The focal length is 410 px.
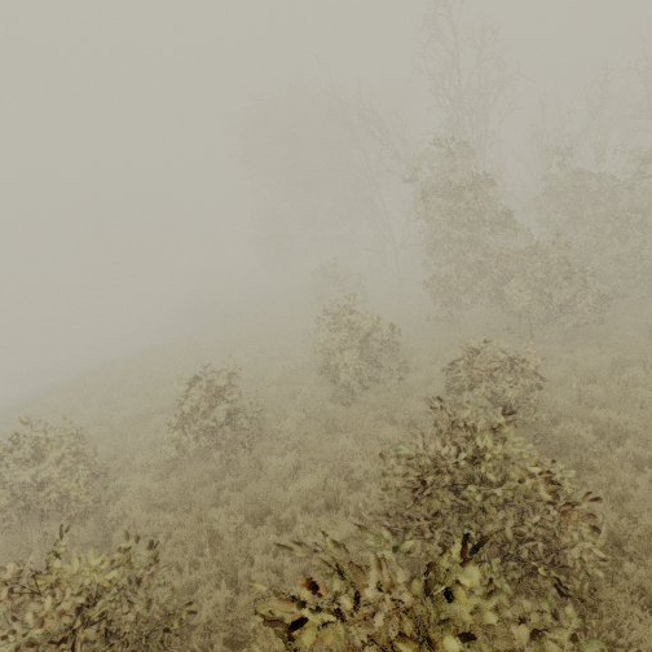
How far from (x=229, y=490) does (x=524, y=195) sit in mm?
22381

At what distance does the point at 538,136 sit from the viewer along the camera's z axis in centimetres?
2086

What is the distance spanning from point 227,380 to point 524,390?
5973mm

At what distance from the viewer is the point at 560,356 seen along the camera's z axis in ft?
35.1

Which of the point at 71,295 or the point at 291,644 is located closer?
the point at 291,644

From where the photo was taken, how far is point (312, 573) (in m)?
5.52

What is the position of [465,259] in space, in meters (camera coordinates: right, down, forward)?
(4.45, -2.12, 13.27)

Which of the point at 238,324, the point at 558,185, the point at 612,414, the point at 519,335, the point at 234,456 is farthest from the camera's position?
the point at 238,324

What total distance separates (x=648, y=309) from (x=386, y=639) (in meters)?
15.0

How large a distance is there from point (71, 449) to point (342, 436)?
5.18 metres

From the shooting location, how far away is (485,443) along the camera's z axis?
14.8 feet

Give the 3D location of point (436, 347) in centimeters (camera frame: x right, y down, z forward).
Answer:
(352, 69, 1314)

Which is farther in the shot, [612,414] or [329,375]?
[329,375]

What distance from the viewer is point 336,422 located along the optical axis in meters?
9.54

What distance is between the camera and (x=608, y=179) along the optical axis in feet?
48.1

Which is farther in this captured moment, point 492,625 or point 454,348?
point 454,348

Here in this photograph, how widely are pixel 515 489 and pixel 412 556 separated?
1.54 meters

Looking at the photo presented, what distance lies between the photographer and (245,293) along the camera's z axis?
109ft

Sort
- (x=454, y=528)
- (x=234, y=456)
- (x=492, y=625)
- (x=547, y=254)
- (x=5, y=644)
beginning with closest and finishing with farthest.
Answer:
(x=492, y=625) → (x=5, y=644) → (x=454, y=528) → (x=234, y=456) → (x=547, y=254)

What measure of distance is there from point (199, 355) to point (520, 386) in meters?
13.0

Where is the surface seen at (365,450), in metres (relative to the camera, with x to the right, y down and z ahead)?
(0.77, 2.43, 7.98)
